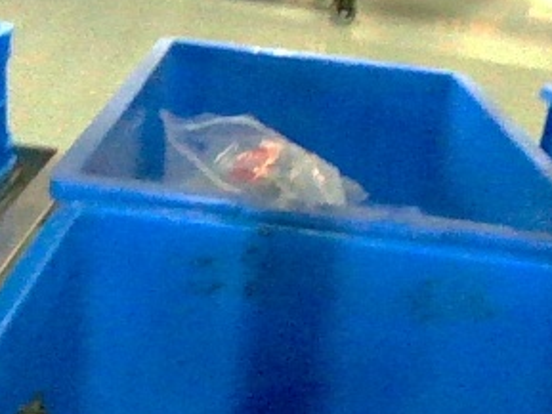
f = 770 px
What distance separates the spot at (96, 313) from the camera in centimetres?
44.8 cm
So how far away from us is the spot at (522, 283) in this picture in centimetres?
44.3 cm
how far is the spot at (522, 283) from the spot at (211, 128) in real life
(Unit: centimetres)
35.2 cm
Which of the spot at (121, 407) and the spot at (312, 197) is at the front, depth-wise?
the spot at (121, 407)
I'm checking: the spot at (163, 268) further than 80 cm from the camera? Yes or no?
no
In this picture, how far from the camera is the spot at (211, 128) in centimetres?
70.8 cm
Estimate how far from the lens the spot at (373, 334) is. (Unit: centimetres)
45.3 cm
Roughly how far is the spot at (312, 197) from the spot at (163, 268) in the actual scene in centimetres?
25.1 cm
